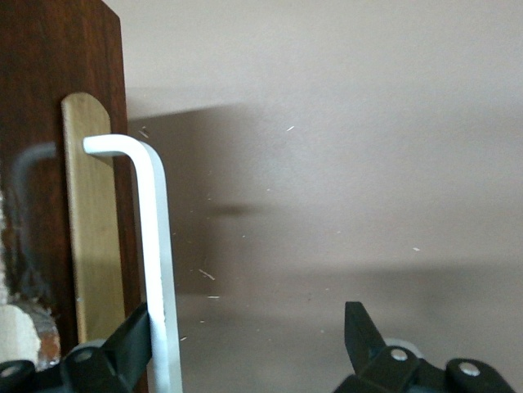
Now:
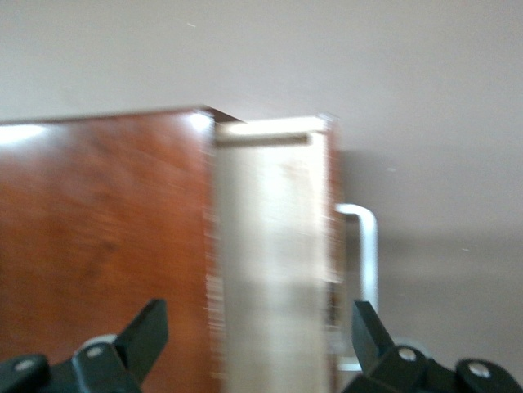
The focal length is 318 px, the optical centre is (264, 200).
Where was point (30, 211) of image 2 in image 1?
out of view
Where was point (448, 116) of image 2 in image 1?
[364, 41]
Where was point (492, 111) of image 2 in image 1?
[429, 27]
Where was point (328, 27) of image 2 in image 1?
out of view
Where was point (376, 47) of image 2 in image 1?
out of view
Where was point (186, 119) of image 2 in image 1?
out of view
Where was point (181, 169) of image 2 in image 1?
out of view
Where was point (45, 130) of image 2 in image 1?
out of view
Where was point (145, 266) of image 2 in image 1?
out of view
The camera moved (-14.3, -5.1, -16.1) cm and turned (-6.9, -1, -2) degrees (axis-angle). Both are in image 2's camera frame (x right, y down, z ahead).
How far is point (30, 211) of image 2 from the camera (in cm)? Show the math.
Match in image 1: out of view, so can't triangulate
Depth by eye ≈ 29.8 cm
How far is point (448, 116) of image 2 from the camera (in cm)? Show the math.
Match in image 1: (364, 41)
Lens distortion: small
With the camera's turn undone = (364, 41) rotated by (6.9, 1, 2) degrees = (384, -7)
Disparity in y = -7 - 116 = -123 px
Pixels from centre = -7 - 200 = -207 px
Depth = (focal length * move down - pixels from centre * move ahead) / disparity = (318 * (-5.1) - (-207) * (-16.1)) / (-123) = (-1621.8 - 3332.7) / (-123) = -4954.5 / (-123) = 40.3 cm
